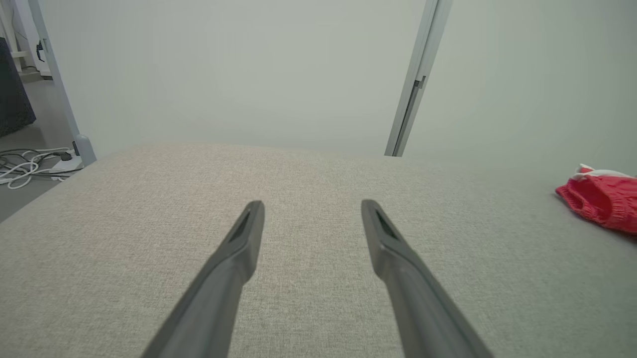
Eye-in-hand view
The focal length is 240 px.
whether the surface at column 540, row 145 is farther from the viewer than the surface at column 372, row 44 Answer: Yes.
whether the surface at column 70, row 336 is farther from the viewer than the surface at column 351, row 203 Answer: No.
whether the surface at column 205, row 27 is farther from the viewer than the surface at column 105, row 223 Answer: Yes.
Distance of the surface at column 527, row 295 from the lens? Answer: 228 mm.
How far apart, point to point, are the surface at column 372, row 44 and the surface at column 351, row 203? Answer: 545 mm.
